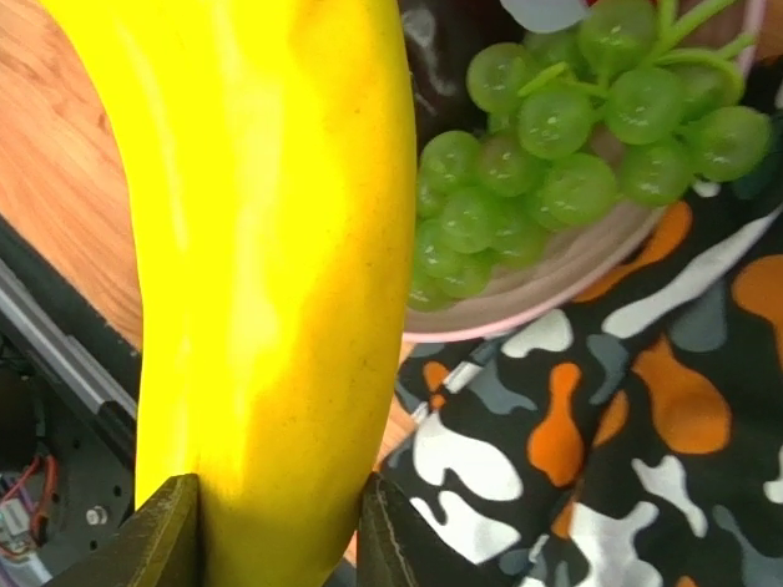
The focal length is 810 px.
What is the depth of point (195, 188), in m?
0.127
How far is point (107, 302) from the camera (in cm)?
42.8
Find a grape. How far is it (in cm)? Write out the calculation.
Pixel: (574, 124)
Edges: (541, 91), (569, 153)
Span in the image = √((569 - 541)² + (153 - 91)²) = 68 px
True span ≈ 1.8 cm
Depth = focal length × true span / span in the image = 810 × 1.8 / 68 = 21.4 cm
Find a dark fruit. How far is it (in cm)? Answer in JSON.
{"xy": [441, 30], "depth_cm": 22.9}
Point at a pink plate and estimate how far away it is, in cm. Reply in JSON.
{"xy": [536, 288], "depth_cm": 25.4}
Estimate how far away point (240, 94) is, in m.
0.113
